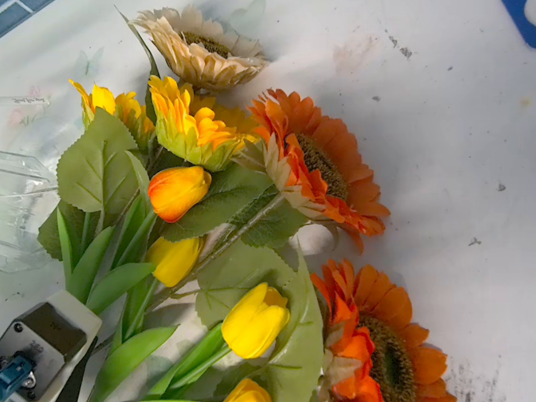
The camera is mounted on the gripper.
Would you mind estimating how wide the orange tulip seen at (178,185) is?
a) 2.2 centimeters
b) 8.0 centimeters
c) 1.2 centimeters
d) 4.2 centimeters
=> d
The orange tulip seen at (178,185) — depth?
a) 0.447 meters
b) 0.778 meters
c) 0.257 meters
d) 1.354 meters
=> c
